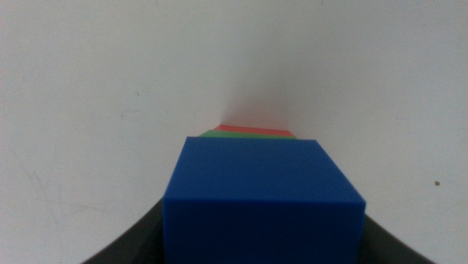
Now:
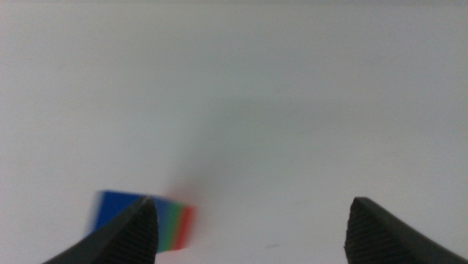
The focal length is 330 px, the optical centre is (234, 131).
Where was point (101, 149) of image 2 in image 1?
[102, 26]
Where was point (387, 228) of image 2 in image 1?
on the gripper
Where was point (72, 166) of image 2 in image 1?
[54, 66]
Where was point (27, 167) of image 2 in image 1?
out of view
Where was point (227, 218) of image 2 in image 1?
[367, 137]
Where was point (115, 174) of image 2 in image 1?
[144, 75]
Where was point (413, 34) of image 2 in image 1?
out of view
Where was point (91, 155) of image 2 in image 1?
[85, 39]
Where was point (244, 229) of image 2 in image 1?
[401, 151]
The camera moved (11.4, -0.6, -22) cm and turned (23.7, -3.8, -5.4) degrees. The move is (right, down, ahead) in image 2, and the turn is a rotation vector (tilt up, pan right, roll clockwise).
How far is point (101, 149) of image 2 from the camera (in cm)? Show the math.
Match in image 1: (102, 26)
Lens distortion: small
With the camera's turn undone = (102, 26) rotated by (-23.7, 3.8, 5.4) degrees = (136, 157)
Shift in x = 136 - 101 = 35 px
Pixels from centre = 136 - 234 = -98 px
Depth = (focal length * move right - pixels from centre * move ahead) / shift = (330 * 11.4 - (-98) * (-22)) / 35 = (3762 - 2156) / 35 = 1606 / 35 = 45.9 cm
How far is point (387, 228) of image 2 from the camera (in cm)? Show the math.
Match in image 1: it moves with the camera, so can't triangulate
Depth by eye ~ 9.3 cm
